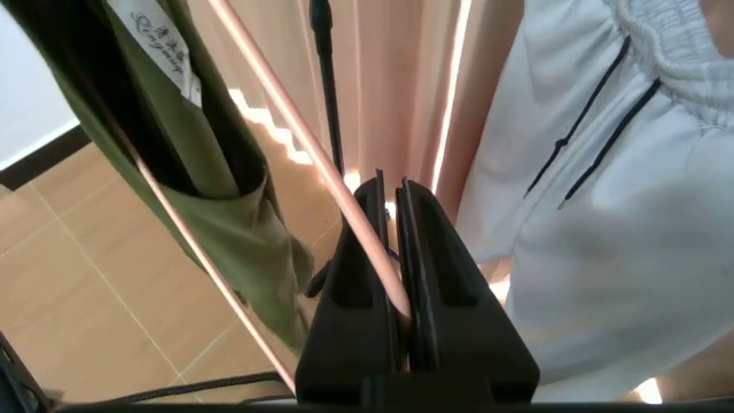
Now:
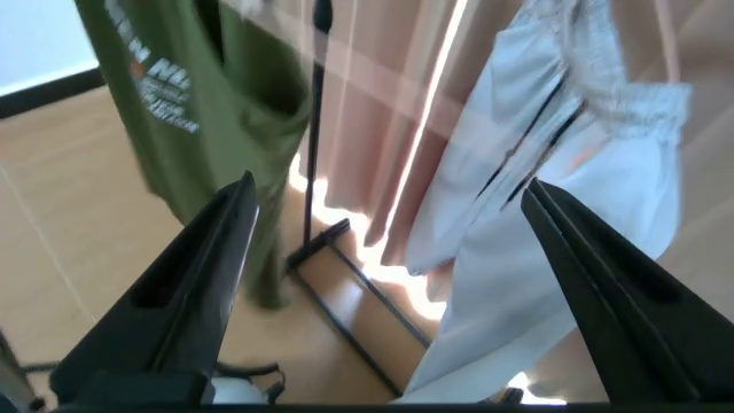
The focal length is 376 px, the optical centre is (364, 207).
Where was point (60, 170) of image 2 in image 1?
[104, 207]
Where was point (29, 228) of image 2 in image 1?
[89, 269]
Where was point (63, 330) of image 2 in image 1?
[139, 361]
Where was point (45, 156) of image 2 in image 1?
[88, 196]
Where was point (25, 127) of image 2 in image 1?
[66, 172]
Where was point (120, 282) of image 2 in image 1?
[180, 307]
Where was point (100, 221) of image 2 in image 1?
[150, 251]
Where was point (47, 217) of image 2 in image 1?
[103, 255]
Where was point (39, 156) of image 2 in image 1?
[83, 197]
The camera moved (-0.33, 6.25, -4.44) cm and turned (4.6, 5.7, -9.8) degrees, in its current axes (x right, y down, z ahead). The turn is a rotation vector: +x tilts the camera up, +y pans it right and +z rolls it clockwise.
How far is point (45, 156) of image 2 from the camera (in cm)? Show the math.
Same point in image 1: (88, 196)
Lens distortion: small
With the camera's turn undone = (88, 196) rotated by (-4.6, -5.7, 9.8) degrees = (31, 173)
Shift in y = 173 − 156 = 17 px
Pixels from centre = 173 − 207 = -34 px
Depth = (focal length × move down − pixels from centre × move ahead) ÷ shift = (376 × 6.25 − (-34) × (-4.44)) ÷ 17 = (2350 − 150.96) ÷ 17 = 2199.04 ÷ 17 = 129.4 cm
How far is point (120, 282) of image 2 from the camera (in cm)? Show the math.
Same point in image 1: (180, 307)
Lens distortion: small
With the camera's turn undone = (180, 307) rotated by (-4.6, -5.7, 9.8) degrees = (108, 308)
Shift in y = 308 − 282 = 26 px
Pixels from centre = 308 − 207 = 101 px
Depth = (focal length × move down − pixels from centre × move ahead) ÷ shift = (376 × 6.25 − 101 × (-4.44)) ÷ 26 = (2350 − (-448.44)) ÷ 26 = 2798.44 ÷ 26 = 107.6 cm
